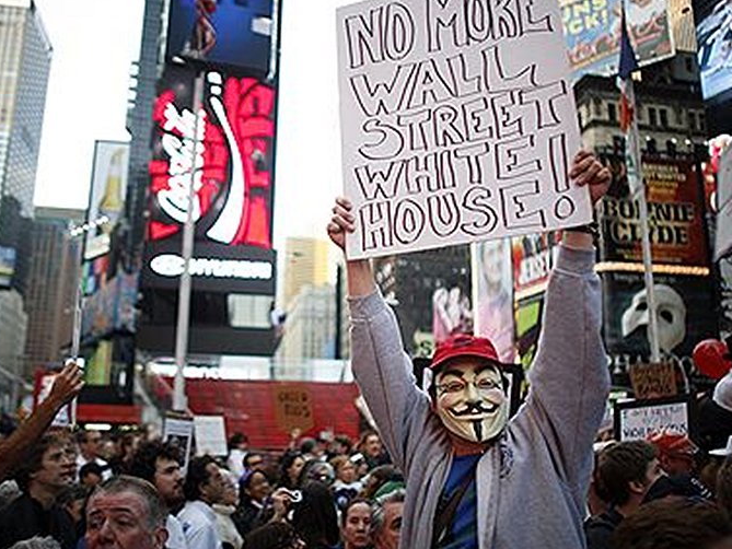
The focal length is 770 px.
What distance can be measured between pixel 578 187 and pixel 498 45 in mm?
781

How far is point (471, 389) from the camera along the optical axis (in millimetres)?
2762

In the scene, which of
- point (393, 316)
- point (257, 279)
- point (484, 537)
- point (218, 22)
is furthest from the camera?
point (257, 279)

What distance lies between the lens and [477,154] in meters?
3.24

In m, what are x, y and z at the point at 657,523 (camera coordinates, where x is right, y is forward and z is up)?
(0.71, 1.90, -0.61)

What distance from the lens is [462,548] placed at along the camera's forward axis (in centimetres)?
258

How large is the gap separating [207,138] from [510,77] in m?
28.7

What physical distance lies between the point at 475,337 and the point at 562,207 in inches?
24.0

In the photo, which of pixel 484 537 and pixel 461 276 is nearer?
pixel 484 537

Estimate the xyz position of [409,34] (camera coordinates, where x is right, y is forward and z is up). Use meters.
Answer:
(0.20, 3.51, 1.09)

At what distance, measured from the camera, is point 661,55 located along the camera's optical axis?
1502 inches

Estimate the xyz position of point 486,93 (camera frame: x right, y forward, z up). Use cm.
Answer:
(51, 330, 77)

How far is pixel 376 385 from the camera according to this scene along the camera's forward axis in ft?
9.69

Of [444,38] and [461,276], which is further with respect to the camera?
[461,276]

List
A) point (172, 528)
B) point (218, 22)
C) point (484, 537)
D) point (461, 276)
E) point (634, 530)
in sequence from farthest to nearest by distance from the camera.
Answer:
point (461, 276) → point (218, 22) → point (172, 528) → point (484, 537) → point (634, 530)

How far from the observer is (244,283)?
29.0 meters

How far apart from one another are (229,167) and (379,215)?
28.4 meters

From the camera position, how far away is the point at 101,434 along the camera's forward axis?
1440cm

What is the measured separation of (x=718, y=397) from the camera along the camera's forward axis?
550 cm

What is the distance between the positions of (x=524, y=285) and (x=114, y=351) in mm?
37908

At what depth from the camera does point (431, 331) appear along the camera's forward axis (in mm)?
59076

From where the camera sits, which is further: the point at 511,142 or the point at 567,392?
the point at 511,142

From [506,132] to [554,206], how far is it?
43cm
